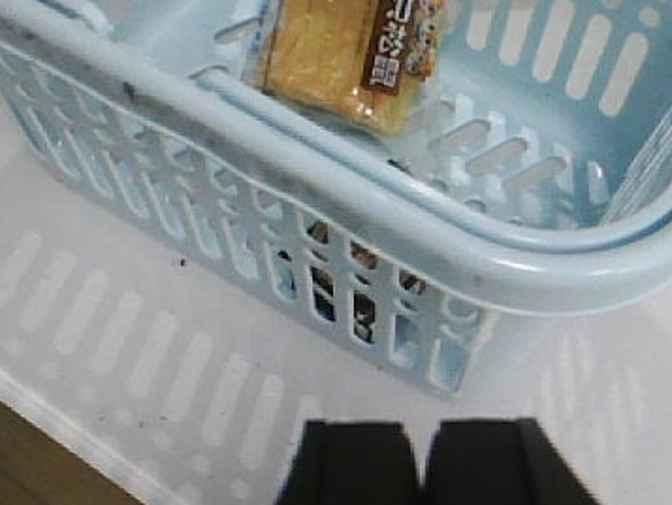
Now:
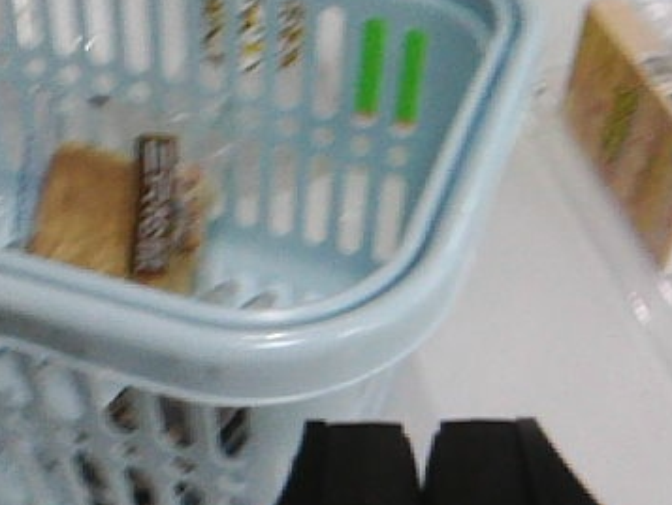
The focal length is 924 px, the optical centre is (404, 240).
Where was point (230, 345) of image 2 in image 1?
[494, 262]
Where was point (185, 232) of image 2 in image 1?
[421, 57]
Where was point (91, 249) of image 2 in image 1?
[328, 53]
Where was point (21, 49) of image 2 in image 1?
out of view
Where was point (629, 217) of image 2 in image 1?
out of view
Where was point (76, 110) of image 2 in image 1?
out of view
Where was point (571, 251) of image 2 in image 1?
out of view
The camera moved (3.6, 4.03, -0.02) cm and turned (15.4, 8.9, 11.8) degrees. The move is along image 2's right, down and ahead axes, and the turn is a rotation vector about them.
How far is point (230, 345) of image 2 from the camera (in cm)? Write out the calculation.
In image 1: (494, 262)
Lens distortion: small
With the camera's turn undone = (494, 262) rotated by (-15.4, -8.9, -11.8) degrees = (380, 512)
Shift in y = 512 - 345 = 167 px
Pixels from centre = 512 - 240 = 272 px
Depth = (focal length · move down - pixels from centre · move ahead) / shift = (924 · 4.03 - 272 · (-0.02)) / 167 = (3723.72 - (-5.44)) / 167 = 3729.16 / 167 = 22.3 cm
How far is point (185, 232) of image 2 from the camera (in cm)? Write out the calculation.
In image 1: (421, 57)
Lens distortion: small
With the camera's turn undone = (421, 57) rotated by (-15.4, -8.9, -11.8) degrees = (266, 321)
Shift in y = 321 - 232 = 89 px
Pixels from centre = 321 - 240 = 81 px
Depth = (focal length · move down - pixels from centre · move ahead) / shift = (924 · 4.03 - 81 · (-0.02)) / 89 = (3723.72 - (-1.62)) / 89 = 3725.34 / 89 = 41.9 cm
